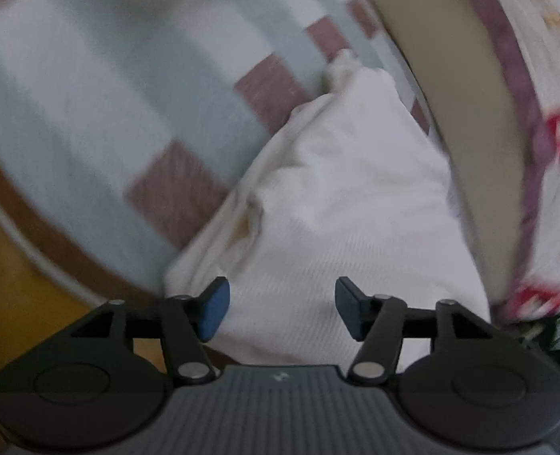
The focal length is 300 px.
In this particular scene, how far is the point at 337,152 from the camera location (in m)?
0.205

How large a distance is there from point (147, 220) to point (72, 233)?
4.5 cm

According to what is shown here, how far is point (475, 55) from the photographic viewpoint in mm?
380

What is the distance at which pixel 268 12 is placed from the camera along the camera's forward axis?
0.229 m

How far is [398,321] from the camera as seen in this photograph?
8.4cm

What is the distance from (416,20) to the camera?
39.3cm

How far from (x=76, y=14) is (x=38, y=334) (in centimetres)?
19.1

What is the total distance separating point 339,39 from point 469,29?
274 millimetres

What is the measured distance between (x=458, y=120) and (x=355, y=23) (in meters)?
0.307

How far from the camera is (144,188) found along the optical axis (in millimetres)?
160

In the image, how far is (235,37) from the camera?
0.670ft

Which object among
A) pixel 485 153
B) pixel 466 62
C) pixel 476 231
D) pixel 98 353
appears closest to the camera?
pixel 98 353

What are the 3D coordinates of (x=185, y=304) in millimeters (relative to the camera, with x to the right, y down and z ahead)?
(-33, 27, 100)

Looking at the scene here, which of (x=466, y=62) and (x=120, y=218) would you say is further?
(x=466, y=62)

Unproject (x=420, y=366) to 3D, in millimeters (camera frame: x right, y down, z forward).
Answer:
(34, 34, 62)

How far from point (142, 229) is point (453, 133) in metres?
0.609

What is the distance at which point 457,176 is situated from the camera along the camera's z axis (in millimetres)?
603

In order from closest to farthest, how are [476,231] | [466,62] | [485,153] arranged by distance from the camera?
[466,62], [485,153], [476,231]

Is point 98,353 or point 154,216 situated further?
point 154,216

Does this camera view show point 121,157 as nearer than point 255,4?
Yes

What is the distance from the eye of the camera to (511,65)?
0.344 metres

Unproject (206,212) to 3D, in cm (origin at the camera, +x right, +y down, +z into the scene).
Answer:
(-4.6, -1.0, 18.8)
